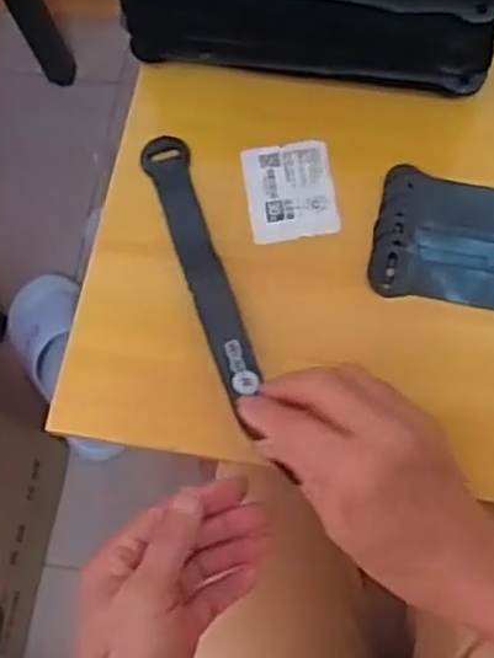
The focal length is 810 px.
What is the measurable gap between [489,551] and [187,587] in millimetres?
151

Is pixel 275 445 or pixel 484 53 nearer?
pixel 275 445

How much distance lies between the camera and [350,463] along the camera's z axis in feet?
1.144

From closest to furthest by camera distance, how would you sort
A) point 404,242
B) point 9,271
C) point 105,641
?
point 105,641, point 404,242, point 9,271

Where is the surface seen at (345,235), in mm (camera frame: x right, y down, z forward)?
(54, -52, 445)

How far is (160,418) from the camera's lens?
433 mm

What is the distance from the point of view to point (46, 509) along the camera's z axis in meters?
0.880

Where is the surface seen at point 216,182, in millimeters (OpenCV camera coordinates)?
(-17, -83, 465)

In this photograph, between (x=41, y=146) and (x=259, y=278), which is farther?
(x=41, y=146)

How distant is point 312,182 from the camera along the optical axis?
0.458m

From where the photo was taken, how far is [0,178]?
1.053 meters

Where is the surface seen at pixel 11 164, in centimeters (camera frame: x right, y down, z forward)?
(-29.8, -21.0, 105.9)

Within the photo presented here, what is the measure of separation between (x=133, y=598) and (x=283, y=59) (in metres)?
0.295

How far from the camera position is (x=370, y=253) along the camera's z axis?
44.1 centimetres

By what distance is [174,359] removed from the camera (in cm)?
44.1

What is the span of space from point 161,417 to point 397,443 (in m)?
0.142

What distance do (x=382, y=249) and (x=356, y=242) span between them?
0.017 meters

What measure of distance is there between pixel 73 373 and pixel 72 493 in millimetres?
562

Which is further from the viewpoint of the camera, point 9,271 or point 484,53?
point 9,271

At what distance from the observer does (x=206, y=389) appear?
0.436 m

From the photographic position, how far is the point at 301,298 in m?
0.438

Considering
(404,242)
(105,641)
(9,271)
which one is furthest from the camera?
(9,271)

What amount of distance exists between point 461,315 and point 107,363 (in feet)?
0.623
